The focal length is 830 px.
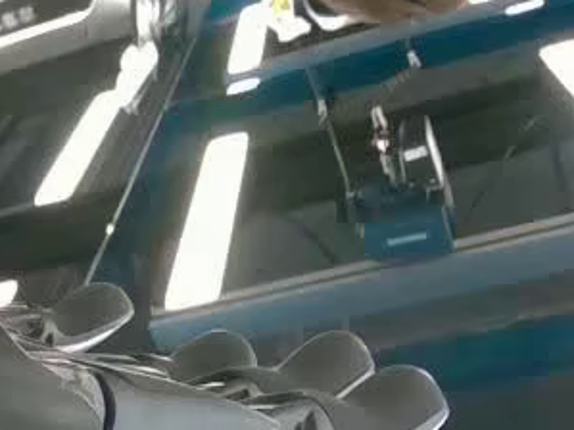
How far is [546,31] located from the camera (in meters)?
4.278

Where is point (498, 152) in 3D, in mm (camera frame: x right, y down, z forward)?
(914, -280, 3687)

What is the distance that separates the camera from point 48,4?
6218 millimetres

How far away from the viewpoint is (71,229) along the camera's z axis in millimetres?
3692

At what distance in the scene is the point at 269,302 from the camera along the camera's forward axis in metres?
2.734

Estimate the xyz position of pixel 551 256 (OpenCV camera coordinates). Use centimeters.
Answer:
(81.5, 12.2, 265.8)

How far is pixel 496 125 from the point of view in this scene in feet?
12.551

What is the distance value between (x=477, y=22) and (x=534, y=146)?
2.877ft

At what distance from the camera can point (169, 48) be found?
496.5 cm

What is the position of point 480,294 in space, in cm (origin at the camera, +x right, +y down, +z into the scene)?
(62.6, 25.4, 279.3)

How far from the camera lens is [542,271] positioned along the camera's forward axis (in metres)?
2.668

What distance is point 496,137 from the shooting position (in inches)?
148.29

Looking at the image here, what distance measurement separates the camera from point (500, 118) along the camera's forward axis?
3.850m
